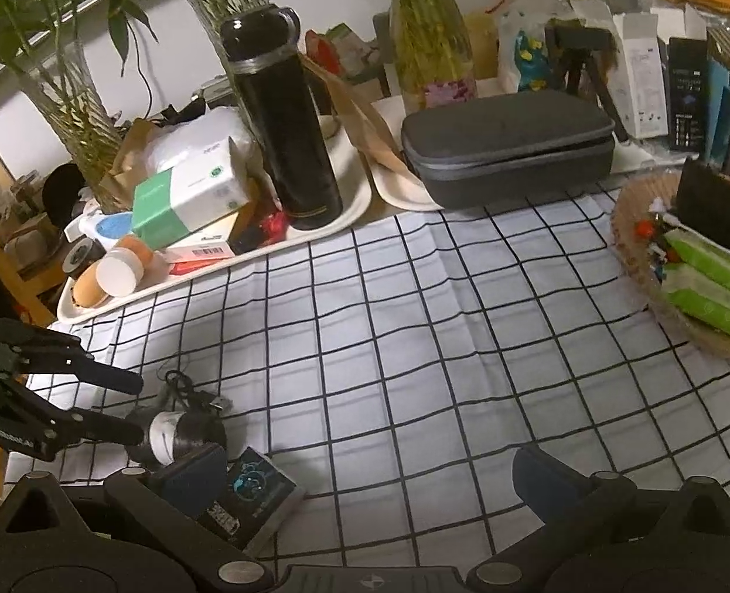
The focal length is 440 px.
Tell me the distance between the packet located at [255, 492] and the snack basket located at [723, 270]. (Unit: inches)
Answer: About 15.6 inches
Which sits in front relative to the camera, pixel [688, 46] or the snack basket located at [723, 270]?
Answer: The snack basket located at [723, 270]
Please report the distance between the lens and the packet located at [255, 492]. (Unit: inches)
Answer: About 10.2 inches
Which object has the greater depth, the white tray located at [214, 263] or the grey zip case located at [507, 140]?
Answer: The white tray
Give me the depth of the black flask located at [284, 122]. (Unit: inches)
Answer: About 15.1 inches
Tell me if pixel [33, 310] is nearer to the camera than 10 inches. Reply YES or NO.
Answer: NO
